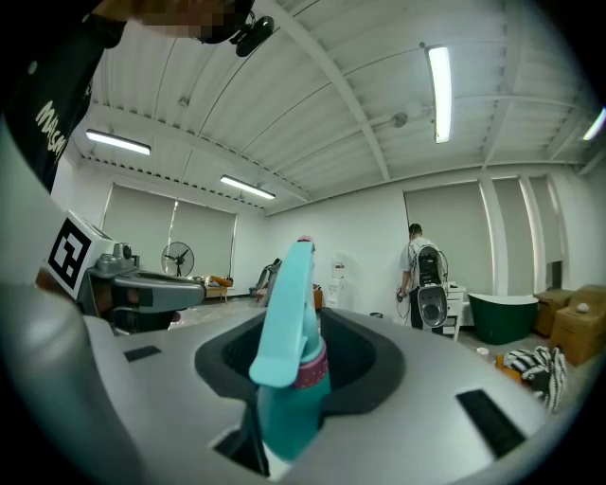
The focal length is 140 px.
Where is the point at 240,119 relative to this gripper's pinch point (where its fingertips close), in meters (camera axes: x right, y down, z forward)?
(-0.756, -1.536, 1.249)

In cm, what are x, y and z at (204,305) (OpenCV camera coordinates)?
(-225.1, 148.9, 272.7)

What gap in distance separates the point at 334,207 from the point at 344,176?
729 millimetres

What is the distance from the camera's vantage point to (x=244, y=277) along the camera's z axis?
13.093 ft

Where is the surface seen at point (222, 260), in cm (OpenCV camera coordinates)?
(-227.7, 57.8, 371.9)

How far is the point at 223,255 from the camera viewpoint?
3.75m

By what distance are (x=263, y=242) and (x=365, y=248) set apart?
3149 millimetres

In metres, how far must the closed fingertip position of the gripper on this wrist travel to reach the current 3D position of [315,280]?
3.18

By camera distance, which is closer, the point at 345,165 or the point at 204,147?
the point at 204,147

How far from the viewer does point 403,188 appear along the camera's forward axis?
2.21 m

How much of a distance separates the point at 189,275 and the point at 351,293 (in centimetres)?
387.0

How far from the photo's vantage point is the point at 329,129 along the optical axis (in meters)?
1.54

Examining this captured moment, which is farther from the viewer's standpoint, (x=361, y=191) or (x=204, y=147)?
(x=361, y=191)

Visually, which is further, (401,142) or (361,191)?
(361,191)

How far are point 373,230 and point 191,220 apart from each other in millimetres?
4270

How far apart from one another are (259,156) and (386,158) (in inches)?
81.75

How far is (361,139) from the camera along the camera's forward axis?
5.440 feet

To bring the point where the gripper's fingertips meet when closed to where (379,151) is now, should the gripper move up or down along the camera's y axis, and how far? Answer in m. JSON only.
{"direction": "up", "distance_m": 1.288}

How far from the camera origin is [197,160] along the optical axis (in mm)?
2010

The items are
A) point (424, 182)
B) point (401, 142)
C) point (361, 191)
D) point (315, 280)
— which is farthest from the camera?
point (315, 280)

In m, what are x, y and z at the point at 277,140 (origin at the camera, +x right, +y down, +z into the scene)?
(-0.358, -1.417, 1.763)

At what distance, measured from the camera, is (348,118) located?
1353mm

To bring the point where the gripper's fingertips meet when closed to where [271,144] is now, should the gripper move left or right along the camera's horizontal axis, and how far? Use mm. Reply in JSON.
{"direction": "left", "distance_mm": 460}

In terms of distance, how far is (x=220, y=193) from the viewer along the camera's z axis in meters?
3.43

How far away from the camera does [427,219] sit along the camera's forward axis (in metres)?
1.97

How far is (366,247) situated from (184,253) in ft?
11.95

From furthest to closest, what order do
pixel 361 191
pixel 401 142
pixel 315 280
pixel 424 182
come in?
pixel 315 280 > pixel 361 191 > pixel 424 182 > pixel 401 142
